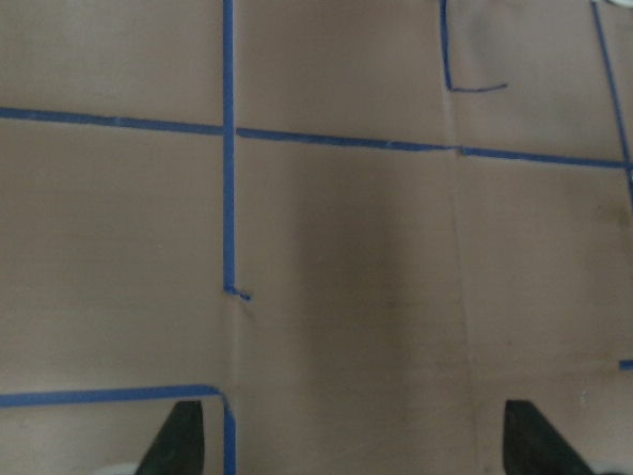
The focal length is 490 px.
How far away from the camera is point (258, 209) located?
0.465m

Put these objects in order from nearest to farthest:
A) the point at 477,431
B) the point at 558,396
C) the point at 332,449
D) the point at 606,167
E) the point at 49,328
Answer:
the point at 49,328 → the point at 332,449 → the point at 477,431 → the point at 558,396 → the point at 606,167

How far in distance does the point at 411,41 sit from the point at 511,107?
5.58 inches

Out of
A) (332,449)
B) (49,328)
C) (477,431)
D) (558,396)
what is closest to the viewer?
(49,328)

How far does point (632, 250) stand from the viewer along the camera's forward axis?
584 millimetres

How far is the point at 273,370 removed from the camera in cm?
44.0

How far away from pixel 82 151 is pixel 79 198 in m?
0.042

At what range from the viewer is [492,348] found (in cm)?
50.5

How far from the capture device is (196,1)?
1.611 ft

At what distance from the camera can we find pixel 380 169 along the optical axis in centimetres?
51.1

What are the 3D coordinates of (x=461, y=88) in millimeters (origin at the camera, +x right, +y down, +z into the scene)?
(166, -171, 563)

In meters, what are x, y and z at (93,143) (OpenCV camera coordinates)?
(-0.196, -0.083, 0.436)

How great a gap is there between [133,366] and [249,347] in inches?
3.77

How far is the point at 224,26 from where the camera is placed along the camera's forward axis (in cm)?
49.4

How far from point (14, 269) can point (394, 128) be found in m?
0.377

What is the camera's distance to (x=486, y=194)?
54.2cm

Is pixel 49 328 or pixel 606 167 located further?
pixel 606 167

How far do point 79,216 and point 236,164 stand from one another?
0.470ft

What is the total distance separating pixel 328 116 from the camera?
0.506 m

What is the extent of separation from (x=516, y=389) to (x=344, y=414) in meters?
0.186

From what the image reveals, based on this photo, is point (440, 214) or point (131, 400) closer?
point (131, 400)

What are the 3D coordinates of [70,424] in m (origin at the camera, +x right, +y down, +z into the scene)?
(-0.193, 0.147, 0.391)

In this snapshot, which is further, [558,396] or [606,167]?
[606,167]
